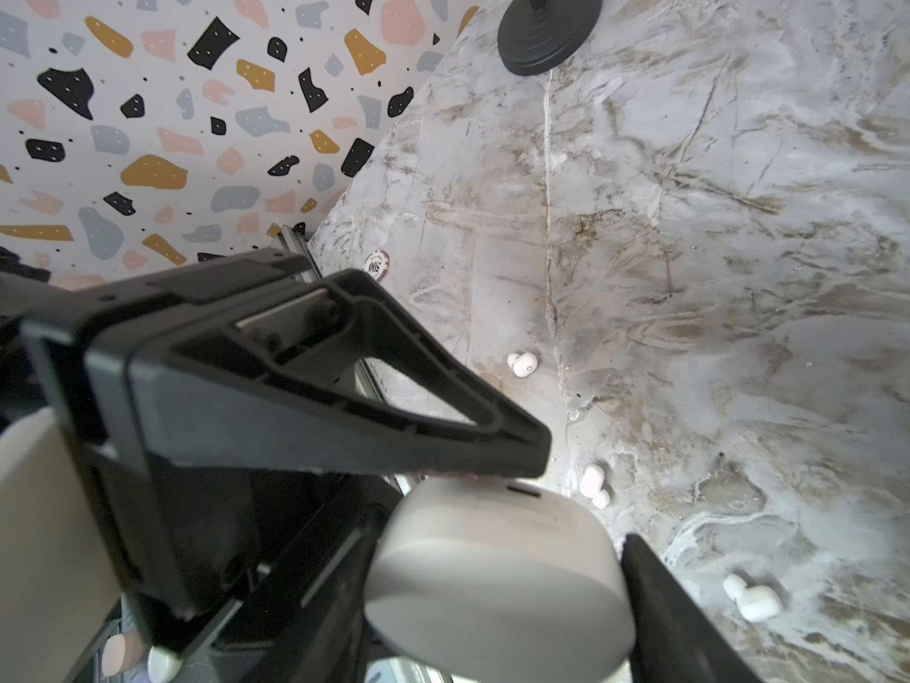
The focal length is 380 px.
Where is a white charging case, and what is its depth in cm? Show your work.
Location: (495, 587)
Edge pixels: (366, 580), (624, 580)
Span in the image = 624 - 366 = 258 px
Real span ≈ 5.4 cm
Distance = focal length * real span / span in the image = 380 * 5.4 / 258 = 8.0 cm
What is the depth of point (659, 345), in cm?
28.0
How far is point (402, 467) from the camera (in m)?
0.08
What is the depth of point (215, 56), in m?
0.44
